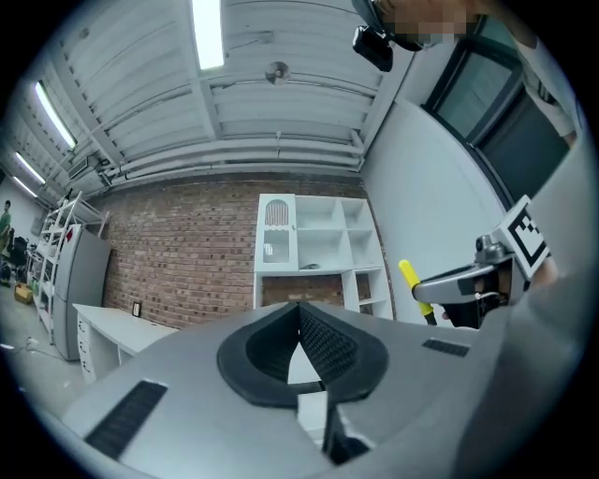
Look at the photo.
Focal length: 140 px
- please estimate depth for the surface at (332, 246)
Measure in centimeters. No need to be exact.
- approx. 133 cm
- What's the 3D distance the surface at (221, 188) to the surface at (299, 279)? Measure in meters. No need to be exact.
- approx. 1.39 m
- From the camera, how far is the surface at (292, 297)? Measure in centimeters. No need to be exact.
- approx. 117 cm
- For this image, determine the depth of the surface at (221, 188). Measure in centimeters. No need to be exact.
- approx. 154 cm
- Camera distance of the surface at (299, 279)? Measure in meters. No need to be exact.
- approx. 1.24 m
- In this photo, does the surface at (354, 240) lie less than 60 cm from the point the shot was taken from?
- nope
